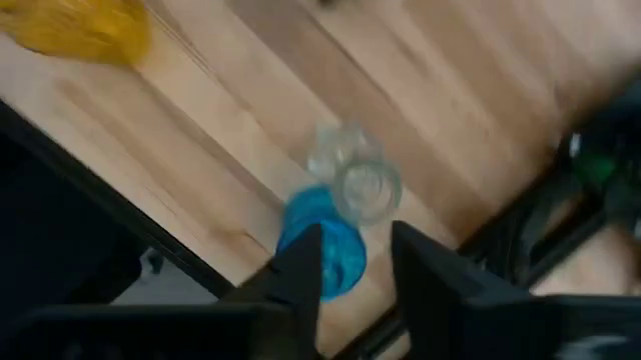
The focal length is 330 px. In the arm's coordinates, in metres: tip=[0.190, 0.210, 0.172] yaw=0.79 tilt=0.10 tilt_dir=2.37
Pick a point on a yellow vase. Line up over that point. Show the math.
Yellow vase: at (94, 30)
Where the gripper would land: (347, 186)
Offset right in the image: about -0.154 m
Offset up in the image: about 0.084 m
Image right, in the arm's axes = (cos(yaw), sin(yaw)) = (cos(0.79), sin(0.79)) = (0.704, 0.710)
Image up, in the arm's axes = (-sin(yaw), cos(yaw)) = (-0.710, 0.704)
Move = offset right * image right + offset up * image up = -0.154 * (0.704, 0.710) + 0.084 * (-0.710, 0.704) = (-0.168, -0.050) m
Goal = tip + move = (0.190, 0.210) + (-0.168, -0.050) = (0.022, 0.160) m
Length of the move = sqrt((-0.168)^2 + (-0.050)^2) = 0.175 m
Lined up before moving (within 0.02 m)? 0.175 >= 0.02, so no
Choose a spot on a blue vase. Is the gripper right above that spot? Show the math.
Blue vase: at (310, 209)
Where the gripper would land: (347, 186)
Offset right in the image: about -0.022 m
Offset up in the image: about -0.036 m
Image right, in the arm's axes = (cos(yaw), sin(yaw)) = (cos(0.79), sin(0.79)) = (0.704, 0.710)
Image up, in the arm's axes = (-sin(yaw), cos(yaw)) = (-0.710, 0.704)
Move = offset right * image right + offset up * image up = -0.022 * (0.704, 0.710) + (-0.036) * (-0.710, 0.704) = (0.010, -0.041) m
Goal = tip + move = (0.190, 0.210) + (0.010, -0.041) = (0.200, 0.169) m
Length of the move = sqrt(0.010^2 + (-0.041)^2) = 0.042 m
Lined up (within 0.02 m)? 0.042 >= 0.02, so no
